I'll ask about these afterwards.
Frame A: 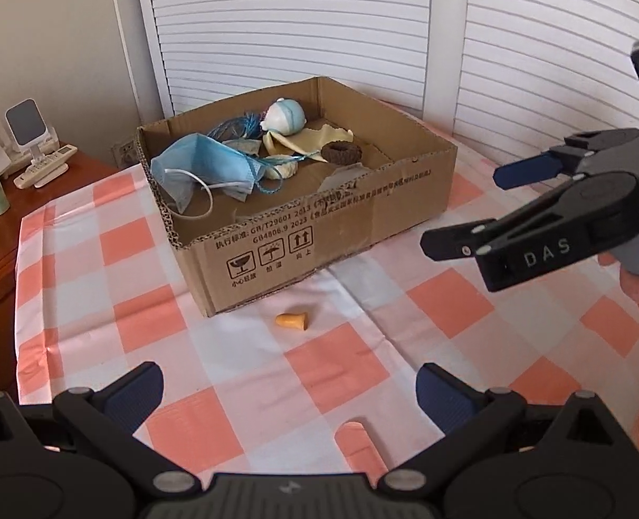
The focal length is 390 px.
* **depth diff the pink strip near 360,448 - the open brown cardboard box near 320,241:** -3.2 in
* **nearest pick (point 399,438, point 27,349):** point 399,438
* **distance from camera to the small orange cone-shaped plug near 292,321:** 11.3 in
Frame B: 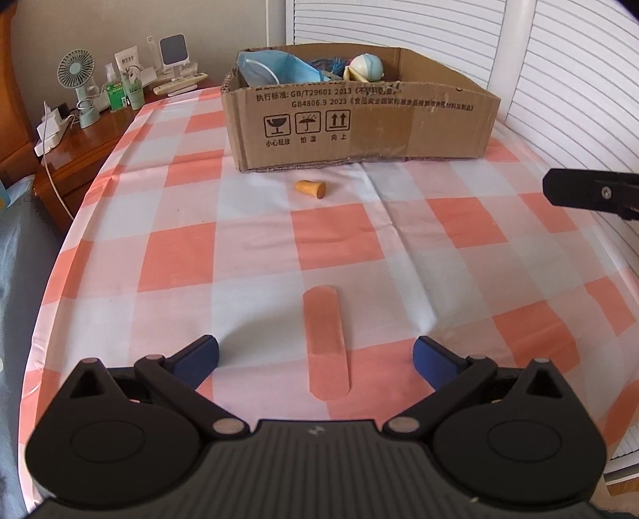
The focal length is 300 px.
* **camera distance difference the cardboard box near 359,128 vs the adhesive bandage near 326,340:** 2.8 in
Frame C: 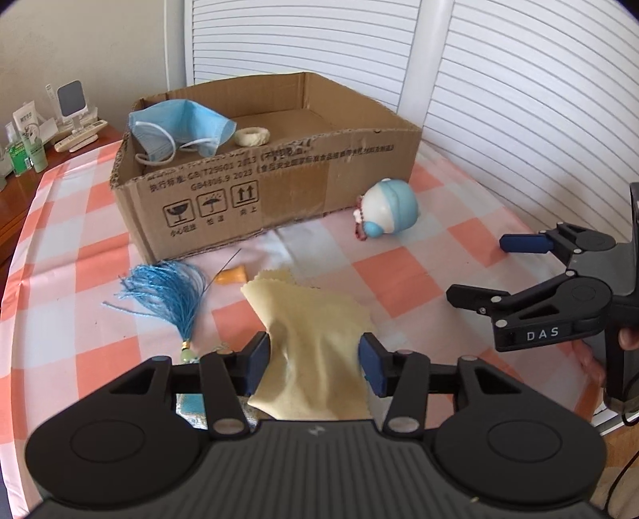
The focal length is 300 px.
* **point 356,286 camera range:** 8.5 in
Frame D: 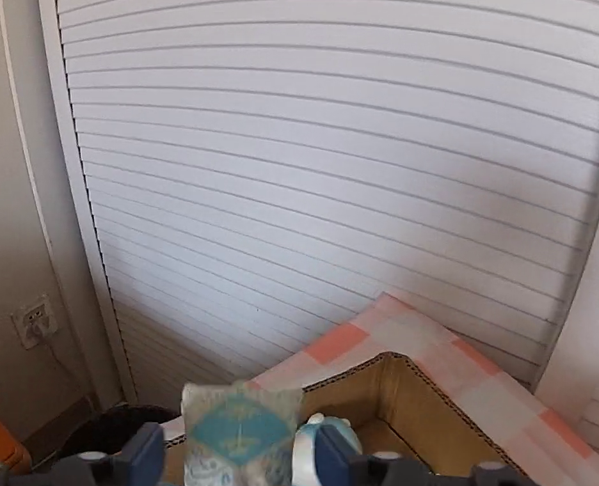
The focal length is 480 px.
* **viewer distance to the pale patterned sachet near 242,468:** 4.9 in
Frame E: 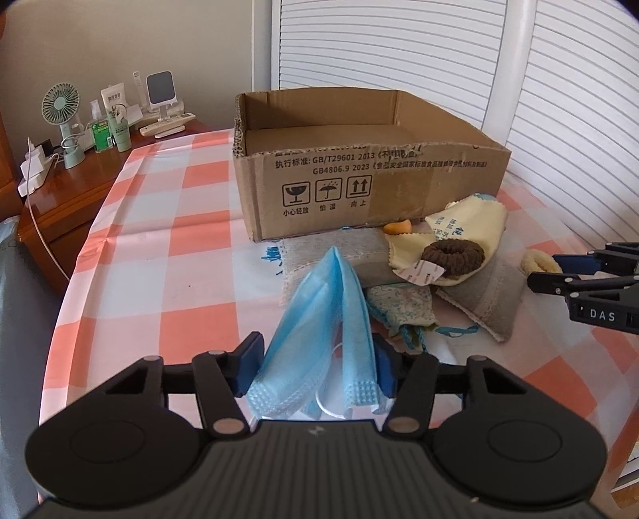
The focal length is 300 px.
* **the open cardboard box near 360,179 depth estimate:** 8.5 in
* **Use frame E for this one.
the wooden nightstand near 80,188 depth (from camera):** 16.4 in
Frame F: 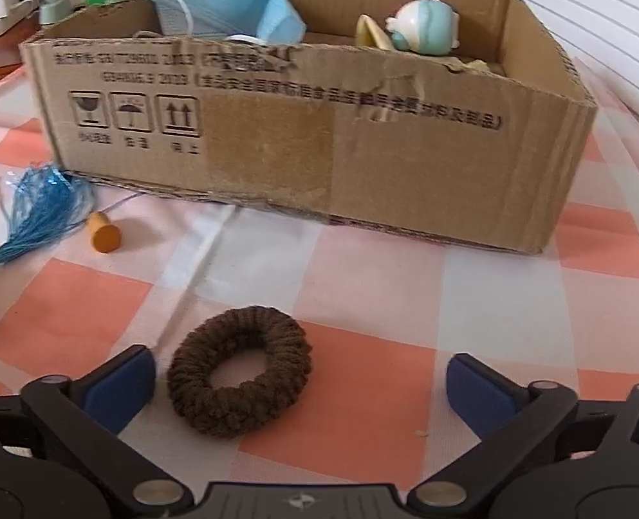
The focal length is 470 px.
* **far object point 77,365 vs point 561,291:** point 561,291
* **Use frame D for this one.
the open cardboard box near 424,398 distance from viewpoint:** 11.0 in
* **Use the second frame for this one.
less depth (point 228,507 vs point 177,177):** point 228,507
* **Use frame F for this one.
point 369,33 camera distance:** 12.0 in
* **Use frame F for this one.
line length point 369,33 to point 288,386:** 10.1 in
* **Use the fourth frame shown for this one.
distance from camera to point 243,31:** 17.8 in
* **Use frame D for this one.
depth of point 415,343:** 16.3 in
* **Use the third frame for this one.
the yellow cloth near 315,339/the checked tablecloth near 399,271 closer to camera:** the yellow cloth
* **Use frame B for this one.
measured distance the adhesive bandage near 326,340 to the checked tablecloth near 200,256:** 4.0 in
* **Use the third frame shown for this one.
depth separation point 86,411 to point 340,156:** 6.5 in
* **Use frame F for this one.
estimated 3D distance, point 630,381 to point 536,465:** 4.8 in
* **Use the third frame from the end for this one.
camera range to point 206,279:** 25.9 in
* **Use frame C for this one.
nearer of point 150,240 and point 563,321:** point 563,321
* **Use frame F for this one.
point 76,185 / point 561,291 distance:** 9.4 in
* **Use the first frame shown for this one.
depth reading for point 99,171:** 23.2 in
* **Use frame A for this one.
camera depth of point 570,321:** 11.1 in
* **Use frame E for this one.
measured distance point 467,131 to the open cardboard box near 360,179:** 7.1 in
